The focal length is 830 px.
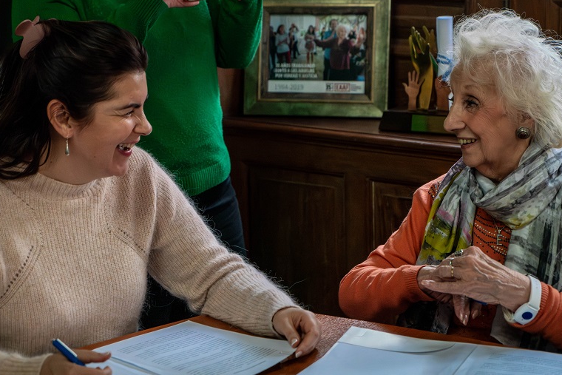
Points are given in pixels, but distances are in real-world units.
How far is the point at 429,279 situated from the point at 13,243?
0.78m

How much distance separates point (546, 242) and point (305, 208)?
4.16 feet

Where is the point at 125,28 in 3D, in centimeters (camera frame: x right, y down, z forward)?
(-35, -36, 188)

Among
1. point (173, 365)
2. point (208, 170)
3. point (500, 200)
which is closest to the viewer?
point (173, 365)

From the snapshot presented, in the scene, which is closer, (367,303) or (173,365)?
(173,365)

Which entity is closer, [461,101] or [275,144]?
[461,101]

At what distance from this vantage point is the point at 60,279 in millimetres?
1492

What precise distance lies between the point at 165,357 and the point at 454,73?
0.88 meters

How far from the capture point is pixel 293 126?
2.80 metres

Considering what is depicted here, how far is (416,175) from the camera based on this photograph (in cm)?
258

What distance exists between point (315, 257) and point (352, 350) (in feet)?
4.86

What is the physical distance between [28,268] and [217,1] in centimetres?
102

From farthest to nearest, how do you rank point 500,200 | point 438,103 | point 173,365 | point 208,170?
point 438,103
point 208,170
point 500,200
point 173,365

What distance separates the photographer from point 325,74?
9.69 ft

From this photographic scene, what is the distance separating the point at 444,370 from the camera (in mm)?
1304

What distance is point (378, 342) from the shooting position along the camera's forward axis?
1438 millimetres

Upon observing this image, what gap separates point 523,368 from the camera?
1.30 metres

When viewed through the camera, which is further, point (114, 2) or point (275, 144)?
point (275, 144)

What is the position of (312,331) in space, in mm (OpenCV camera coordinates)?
(54, 247, 1428)

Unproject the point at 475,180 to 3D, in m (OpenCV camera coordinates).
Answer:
(0.42, -0.02, 1.80)

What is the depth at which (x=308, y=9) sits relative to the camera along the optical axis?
9.66 ft

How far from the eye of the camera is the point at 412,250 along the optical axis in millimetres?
1845

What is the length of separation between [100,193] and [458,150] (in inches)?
47.8
